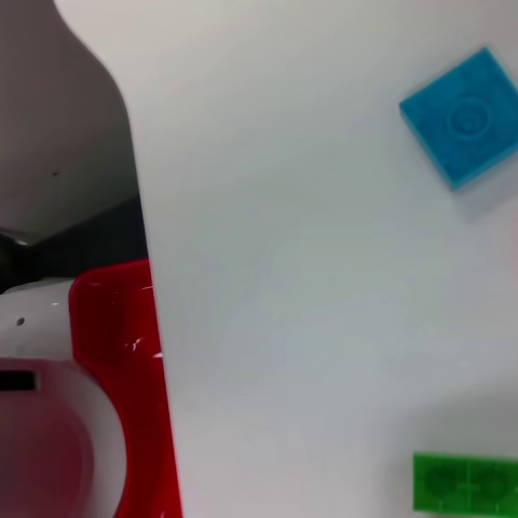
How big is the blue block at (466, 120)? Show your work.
Physical size ≈ 3.2 cm
Edges: (425, 148), (514, 89)
Size in pixels = √((514 − 425)² + (148 − 89)²) = 107 px
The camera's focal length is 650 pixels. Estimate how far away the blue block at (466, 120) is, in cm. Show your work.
Distance from the camera = focal length × physical size ÷ size in pixels = 650 × 3.2 ÷ 107 = 19.4 cm
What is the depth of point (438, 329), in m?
0.203
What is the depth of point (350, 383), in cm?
20.5
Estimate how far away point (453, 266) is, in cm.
20.5
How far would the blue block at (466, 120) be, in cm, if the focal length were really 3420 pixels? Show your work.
Distance from the camera = focal length × physical size ÷ size in pixels = 3420 × 3.2 ÷ 107 = 102.3 cm
